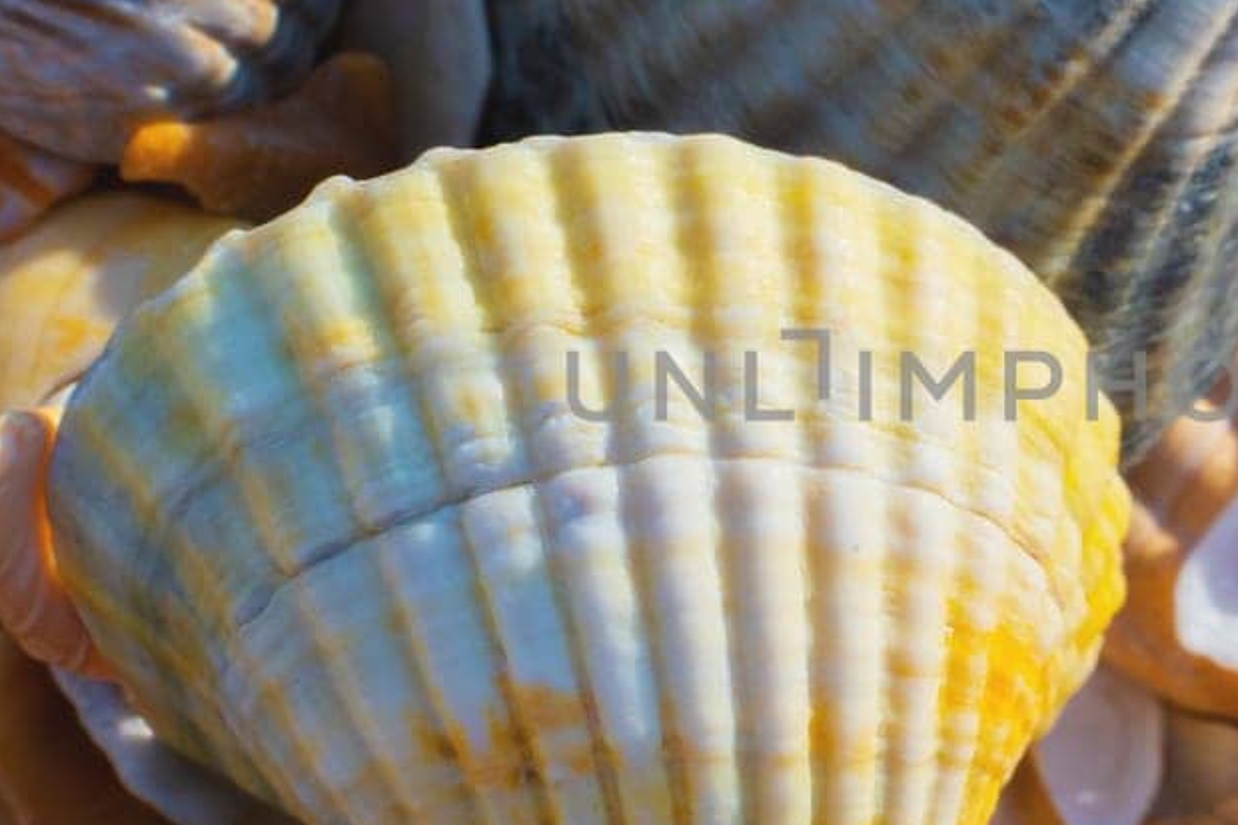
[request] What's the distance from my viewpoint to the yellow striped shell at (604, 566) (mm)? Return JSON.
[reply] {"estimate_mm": 98}
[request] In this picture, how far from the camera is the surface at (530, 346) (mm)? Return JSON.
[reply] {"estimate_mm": 99}
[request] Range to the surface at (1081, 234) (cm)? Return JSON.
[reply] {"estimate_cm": 11.6}
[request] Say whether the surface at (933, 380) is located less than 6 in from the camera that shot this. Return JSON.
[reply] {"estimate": true}
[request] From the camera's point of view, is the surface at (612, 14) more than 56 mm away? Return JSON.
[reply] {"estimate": true}
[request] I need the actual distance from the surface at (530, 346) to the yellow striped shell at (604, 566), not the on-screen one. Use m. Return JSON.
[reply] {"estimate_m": 0.006}
